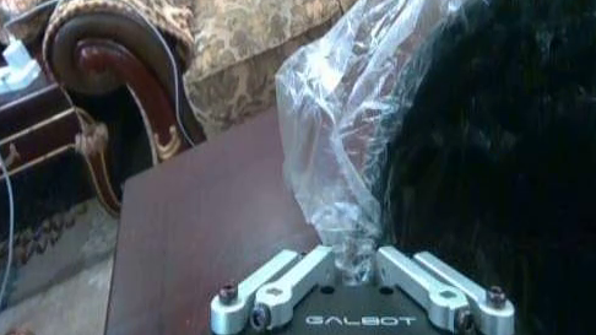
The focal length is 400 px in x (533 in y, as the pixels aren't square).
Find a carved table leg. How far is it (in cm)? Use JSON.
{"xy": [92, 140], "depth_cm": 128.4}
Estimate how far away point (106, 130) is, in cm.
130.3
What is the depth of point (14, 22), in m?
1.303
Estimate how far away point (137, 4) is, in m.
1.190
